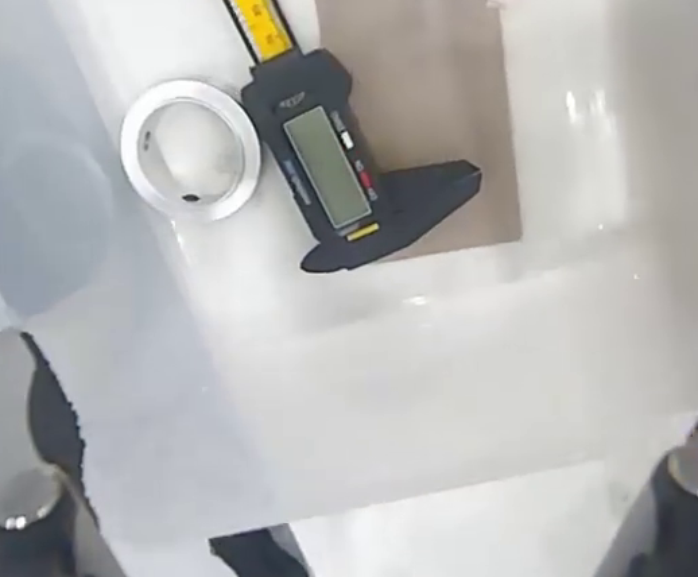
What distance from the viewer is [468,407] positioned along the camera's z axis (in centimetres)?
27.5

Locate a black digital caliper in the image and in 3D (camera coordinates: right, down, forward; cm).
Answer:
[315, 155], at (-1.1, -4.4, 21.9)

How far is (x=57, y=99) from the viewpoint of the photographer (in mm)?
224

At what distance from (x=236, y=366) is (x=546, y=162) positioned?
14.8cm

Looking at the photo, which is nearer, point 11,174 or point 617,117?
point 11,174

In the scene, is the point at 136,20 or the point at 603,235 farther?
the point at 603,235

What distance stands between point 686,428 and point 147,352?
17.5 centimetres

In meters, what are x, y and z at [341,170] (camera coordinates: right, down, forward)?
(-0.002, -0.040, 0.221)

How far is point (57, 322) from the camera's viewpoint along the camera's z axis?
0.18 metres

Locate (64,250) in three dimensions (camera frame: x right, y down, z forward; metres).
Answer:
(-0.086, -0.011, 0.198)

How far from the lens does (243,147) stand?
0.745ft

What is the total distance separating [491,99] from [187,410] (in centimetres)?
15.8

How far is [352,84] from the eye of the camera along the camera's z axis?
0.22 m

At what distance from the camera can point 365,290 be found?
0.26m

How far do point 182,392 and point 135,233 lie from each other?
0.206 ft

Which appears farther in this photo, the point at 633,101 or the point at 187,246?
the point at 187,246

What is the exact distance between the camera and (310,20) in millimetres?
217

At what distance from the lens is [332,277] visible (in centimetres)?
25.4

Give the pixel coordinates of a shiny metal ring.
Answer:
[187,144]
